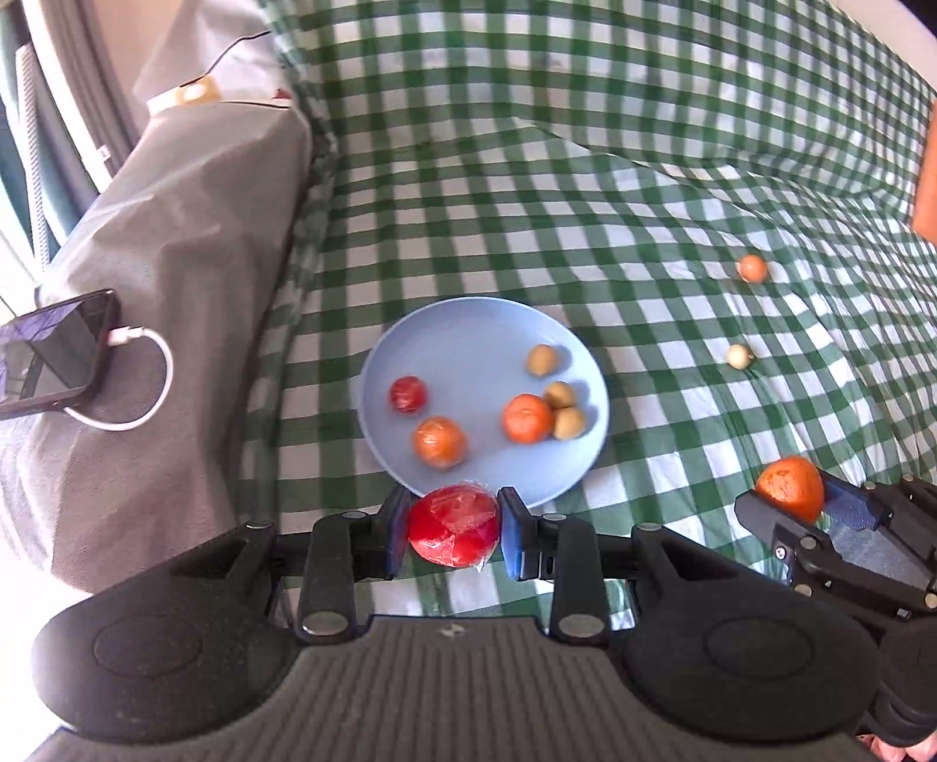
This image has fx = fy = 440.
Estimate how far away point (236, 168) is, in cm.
31.8
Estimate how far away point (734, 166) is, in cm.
56.4
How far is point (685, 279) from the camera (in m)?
0.443
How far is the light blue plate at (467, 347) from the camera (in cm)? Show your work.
Physical size ≈ 19.7 cm
Edge pixels: (359, 386), (608, 412)
Apparent size = √((608 - 359)² + (412 - 386)²) = 250 px
Distance from the camera = focal length · physical size / apparent size = 440 · 19.7 / 250 = 34.7 cm
